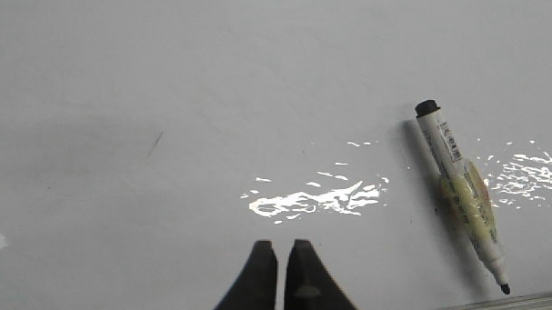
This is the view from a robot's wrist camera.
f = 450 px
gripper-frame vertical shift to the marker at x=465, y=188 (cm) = 4.9 down
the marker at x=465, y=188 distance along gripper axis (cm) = 15.0
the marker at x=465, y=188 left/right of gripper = right
